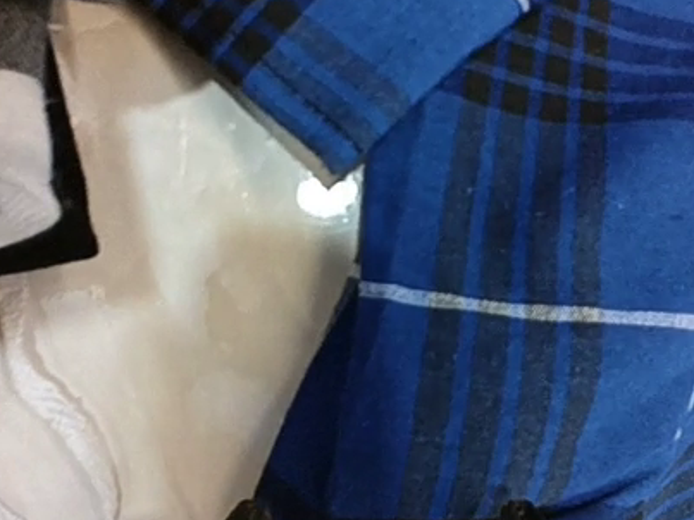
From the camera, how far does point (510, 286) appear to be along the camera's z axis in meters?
0.110

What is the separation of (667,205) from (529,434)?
0.179ft

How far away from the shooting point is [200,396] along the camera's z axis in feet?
0.399

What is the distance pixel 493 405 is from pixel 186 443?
6.6cm

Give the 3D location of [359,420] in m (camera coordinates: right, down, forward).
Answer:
(0.002, 0.030, 0.108)

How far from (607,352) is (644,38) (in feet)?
0.253

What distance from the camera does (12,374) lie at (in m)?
0.118

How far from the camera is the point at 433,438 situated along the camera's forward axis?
0.107m

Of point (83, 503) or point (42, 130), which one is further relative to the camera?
point (83, 503)

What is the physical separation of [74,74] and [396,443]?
0.344 ft

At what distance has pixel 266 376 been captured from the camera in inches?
4.83

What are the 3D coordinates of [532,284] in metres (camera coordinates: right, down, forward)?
(0.036, 0.005, 0.109)

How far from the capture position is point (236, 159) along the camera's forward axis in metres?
0.122

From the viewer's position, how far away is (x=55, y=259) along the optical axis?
94 millimetres

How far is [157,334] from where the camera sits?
12.1 cm

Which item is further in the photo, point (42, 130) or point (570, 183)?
point (570, 183)
